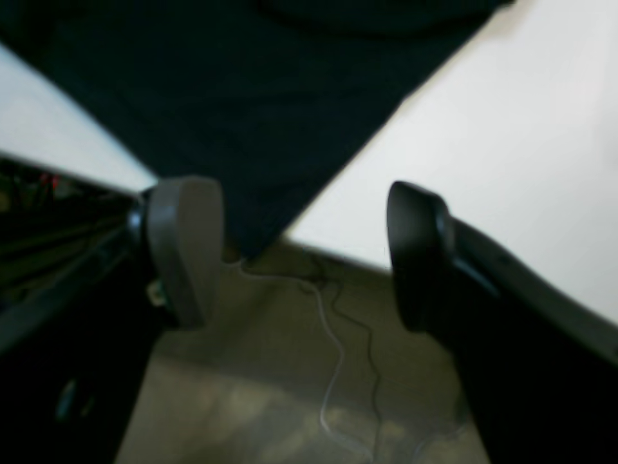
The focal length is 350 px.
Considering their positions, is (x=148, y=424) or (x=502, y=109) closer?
(x=502, y=109)

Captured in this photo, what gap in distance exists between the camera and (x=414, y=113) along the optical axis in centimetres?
17.9

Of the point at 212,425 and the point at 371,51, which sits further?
the point at 212,425

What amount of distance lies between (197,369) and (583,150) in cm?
101.0

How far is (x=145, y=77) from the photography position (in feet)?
0.523

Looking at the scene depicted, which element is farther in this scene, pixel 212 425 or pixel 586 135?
pixel 212 425

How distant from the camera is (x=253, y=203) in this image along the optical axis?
17.3 centimetres

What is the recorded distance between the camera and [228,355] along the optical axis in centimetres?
99.4

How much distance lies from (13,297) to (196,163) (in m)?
0.284

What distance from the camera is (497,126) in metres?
0.187

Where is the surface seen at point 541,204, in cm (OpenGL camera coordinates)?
(12.9, 1.5, -19.8)

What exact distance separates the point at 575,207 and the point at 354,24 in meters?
0.159

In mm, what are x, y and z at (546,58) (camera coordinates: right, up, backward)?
(125, 91, -186)

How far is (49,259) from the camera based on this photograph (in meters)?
0.363

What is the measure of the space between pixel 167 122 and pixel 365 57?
9.9 cm

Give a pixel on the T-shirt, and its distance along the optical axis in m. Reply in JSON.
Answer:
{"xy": [239, 96], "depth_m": 0.166}

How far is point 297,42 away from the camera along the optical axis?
0.167 metres

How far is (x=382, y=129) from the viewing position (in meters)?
0.178
